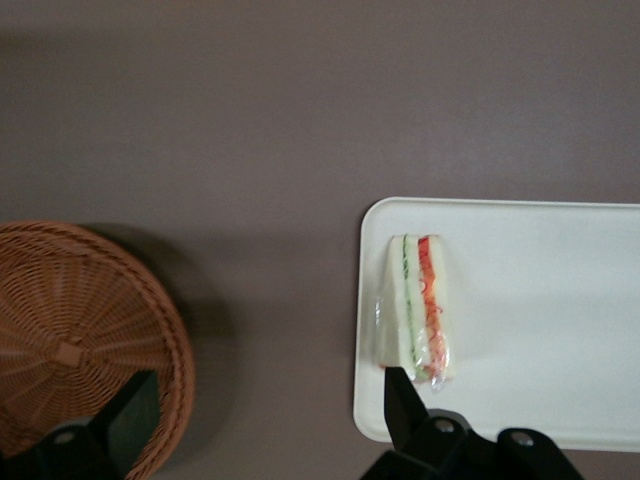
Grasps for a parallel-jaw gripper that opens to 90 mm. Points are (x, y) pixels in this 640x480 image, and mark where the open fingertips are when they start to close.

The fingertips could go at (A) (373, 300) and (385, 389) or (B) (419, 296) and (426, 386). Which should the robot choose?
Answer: B

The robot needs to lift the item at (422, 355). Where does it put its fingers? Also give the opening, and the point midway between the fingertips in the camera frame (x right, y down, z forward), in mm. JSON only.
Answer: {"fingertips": [[370, 349], [466, 345]], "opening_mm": 88, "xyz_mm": [87, 93, 353]}

